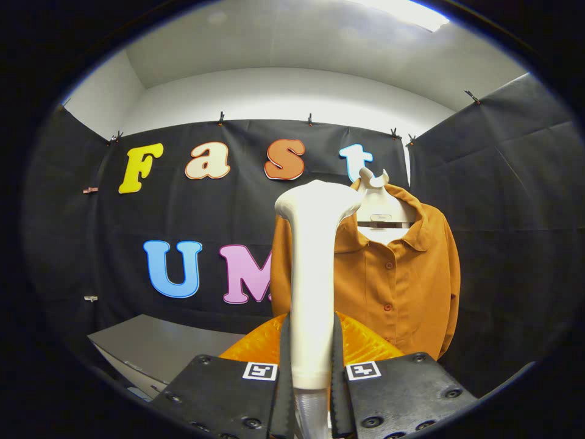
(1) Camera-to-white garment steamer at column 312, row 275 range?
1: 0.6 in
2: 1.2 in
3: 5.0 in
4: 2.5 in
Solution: 3
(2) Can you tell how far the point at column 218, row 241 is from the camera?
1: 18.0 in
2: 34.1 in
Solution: 2
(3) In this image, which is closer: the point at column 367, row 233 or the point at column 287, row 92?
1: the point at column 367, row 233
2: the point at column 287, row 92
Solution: 1
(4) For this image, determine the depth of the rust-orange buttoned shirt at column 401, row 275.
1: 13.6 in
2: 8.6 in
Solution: 1
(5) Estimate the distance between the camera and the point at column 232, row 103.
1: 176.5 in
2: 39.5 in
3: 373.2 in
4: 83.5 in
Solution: 2
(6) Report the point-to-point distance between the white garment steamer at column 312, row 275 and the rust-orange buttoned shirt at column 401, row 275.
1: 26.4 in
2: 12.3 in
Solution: 2
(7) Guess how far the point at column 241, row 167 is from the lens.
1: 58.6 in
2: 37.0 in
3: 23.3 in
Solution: 2
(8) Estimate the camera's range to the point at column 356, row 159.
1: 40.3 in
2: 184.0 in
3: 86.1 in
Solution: 1
